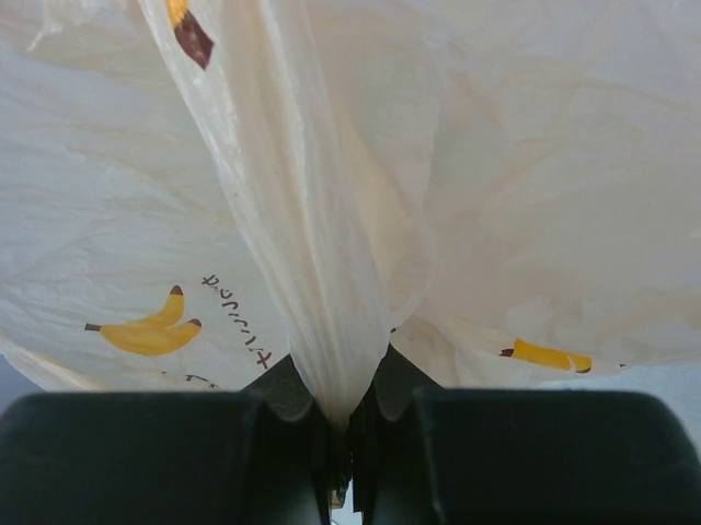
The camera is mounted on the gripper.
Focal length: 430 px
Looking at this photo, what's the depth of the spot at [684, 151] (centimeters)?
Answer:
About 20.1cm.
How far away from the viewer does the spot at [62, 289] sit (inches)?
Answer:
About 9.4in.
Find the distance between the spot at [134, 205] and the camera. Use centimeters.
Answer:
About 23.6cm.
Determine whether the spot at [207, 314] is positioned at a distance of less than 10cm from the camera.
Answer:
No.
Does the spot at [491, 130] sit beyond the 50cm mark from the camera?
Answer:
No.
